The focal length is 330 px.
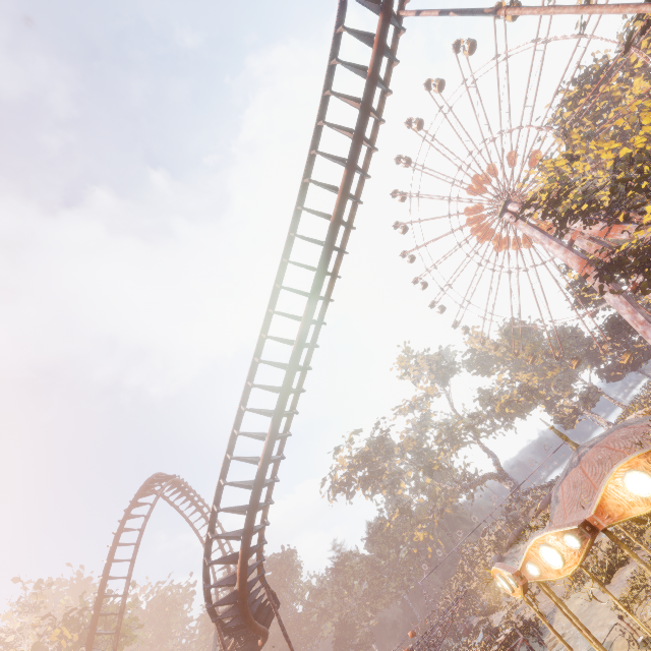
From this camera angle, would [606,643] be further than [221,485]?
Yes

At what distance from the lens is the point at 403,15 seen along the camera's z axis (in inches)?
420

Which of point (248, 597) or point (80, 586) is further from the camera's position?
point (80, 586)

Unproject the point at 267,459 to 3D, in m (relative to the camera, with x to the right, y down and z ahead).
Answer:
(-2.08, 4.76, 11.59)

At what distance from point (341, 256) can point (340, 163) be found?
3156 mm

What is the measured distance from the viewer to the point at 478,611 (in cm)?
3828

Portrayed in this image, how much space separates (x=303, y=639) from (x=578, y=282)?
81930 mm

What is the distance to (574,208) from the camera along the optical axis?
1000 inches

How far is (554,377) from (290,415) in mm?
72364

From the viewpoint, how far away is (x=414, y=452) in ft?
159

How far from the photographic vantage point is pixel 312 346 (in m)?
12.2

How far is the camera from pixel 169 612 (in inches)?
2576

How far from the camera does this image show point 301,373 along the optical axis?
1277 cm

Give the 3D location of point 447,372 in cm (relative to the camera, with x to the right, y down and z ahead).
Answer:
(2253, 877, 6034)

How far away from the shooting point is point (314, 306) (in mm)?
11164

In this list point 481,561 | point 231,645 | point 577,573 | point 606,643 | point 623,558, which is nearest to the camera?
point 606,643

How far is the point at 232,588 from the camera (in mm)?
29438

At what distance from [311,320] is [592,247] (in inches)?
1695

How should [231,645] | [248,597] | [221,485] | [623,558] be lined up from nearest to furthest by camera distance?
[221,485] < [248,597] < [231,645] < [623,558]

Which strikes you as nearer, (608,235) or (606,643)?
(606,643)

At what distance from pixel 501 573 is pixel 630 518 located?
324 centimetres

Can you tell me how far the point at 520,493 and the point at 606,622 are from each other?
129 feet

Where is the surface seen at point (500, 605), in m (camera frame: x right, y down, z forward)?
(18.18, 29.03, 33.72)
